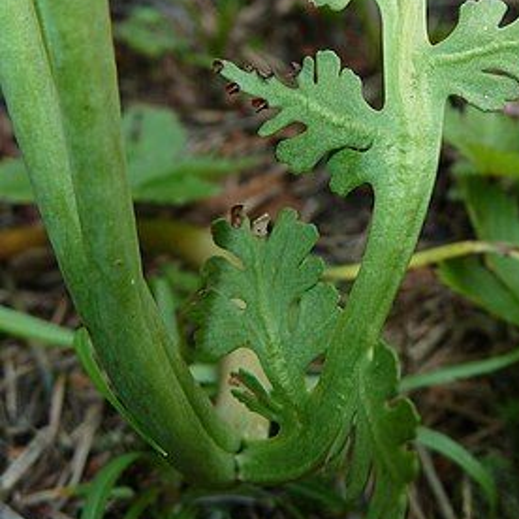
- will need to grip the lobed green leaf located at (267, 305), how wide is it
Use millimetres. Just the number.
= 10
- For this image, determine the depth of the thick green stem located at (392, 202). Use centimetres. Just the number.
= 10.3
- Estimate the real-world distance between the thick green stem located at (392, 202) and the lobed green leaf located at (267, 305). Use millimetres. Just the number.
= 12
